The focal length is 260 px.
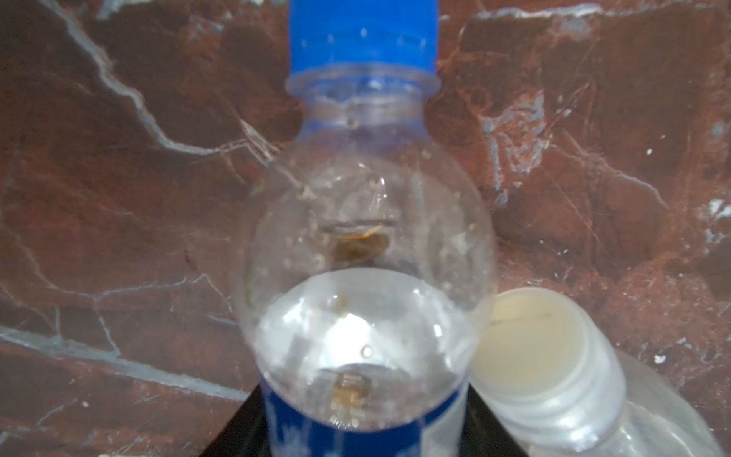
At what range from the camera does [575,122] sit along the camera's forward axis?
0.10 metres

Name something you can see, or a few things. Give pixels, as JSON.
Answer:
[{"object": "blue-capped bottle", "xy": [367, 221]}]

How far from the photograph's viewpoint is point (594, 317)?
12.0cm

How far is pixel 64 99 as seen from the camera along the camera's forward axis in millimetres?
81

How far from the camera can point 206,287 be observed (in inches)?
3.98

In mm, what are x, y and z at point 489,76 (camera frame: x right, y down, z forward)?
(43, -49, 89)

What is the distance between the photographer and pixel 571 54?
0.292 feet

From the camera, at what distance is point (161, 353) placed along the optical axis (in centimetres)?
10.7

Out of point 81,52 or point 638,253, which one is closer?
point 81,52

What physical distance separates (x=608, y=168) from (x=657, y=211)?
31 mm

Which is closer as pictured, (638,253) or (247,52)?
(247,52)

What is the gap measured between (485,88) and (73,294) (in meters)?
0.17

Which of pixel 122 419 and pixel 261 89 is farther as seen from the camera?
pixel 122 419

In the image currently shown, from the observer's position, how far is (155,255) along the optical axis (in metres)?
0.10

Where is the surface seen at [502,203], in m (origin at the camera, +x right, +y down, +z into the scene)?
(0.054, -0.009, 0.102)

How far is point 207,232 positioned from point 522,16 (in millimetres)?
129

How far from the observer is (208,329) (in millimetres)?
106
